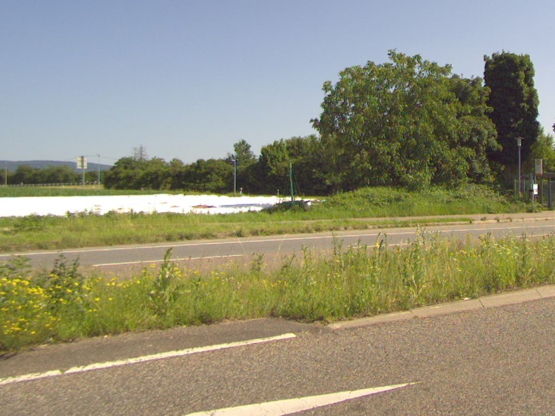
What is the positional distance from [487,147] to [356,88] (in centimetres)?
1683

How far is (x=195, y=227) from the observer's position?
17467 millimetres

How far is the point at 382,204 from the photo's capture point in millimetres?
26845

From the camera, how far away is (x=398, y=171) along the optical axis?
100 feet

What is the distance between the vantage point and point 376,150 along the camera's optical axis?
30524mm

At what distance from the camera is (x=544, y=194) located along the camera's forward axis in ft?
114

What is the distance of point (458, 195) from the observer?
101 ft

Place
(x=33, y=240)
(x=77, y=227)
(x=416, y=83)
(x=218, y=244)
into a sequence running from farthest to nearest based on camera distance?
(x=416, y=83), (x=77, y=227), (x=33, y=240), (x=218, y=244)

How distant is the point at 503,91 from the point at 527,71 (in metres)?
3.00

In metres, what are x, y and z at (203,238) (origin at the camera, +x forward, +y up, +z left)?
(15.52, -0.84, 2.09)

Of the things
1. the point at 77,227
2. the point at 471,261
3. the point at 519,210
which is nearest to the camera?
the point at 471,261

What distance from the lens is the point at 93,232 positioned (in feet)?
51.7

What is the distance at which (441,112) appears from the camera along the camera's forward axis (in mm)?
32064

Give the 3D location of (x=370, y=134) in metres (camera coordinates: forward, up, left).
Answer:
(31.96, 4.52, -5.99)

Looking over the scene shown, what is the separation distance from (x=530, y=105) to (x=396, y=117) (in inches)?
624

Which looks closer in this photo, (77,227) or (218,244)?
(218,244)

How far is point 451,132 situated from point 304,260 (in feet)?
102

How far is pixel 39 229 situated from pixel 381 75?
2493 cm

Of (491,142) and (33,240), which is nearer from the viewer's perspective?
(33,240)

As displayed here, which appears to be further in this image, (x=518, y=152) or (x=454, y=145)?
(x=518, y=152)

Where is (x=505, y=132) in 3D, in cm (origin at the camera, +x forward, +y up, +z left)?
(3993, 602, -1899)

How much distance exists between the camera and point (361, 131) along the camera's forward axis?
35.0m

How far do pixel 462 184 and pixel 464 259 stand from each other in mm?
30050
